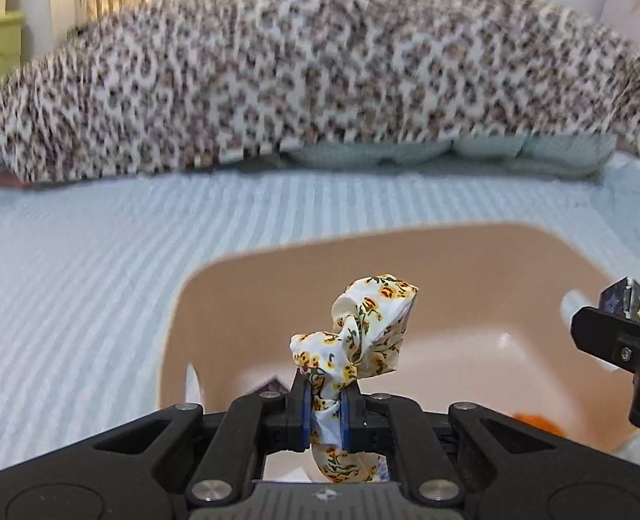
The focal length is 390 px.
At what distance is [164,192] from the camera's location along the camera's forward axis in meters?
0.580

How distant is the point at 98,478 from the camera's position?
54mm

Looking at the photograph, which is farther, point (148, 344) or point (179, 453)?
point (148, 344)

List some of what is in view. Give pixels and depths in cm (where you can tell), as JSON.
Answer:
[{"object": "small dark box", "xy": [269, 386]}, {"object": "white floral scrunchie", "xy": [356, 330], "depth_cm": 13.1}, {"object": "light blue striped bedspread", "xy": [40, 310], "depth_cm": 35.2}, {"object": "beige plastic basket", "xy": [221, 289], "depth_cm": 25.8}]

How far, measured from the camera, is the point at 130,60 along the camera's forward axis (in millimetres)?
566

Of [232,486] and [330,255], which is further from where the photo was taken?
[330,255]

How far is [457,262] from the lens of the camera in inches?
11.92

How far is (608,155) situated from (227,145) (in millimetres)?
764

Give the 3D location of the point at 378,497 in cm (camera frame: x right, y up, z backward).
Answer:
(1.0, -4.0, -5.6)

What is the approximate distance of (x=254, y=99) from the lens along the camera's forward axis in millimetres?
564

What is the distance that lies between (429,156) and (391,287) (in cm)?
60.6

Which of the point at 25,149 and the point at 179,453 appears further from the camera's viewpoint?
the point at 25,149

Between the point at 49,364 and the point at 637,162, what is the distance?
102.3 cm

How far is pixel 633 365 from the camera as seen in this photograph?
8.7 centimetres

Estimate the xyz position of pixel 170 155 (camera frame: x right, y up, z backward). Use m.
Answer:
(-0.254, 0.181, -0.608)

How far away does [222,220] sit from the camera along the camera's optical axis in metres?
0.510

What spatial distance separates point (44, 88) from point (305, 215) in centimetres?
58.5

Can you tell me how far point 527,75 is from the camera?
533 millimetres
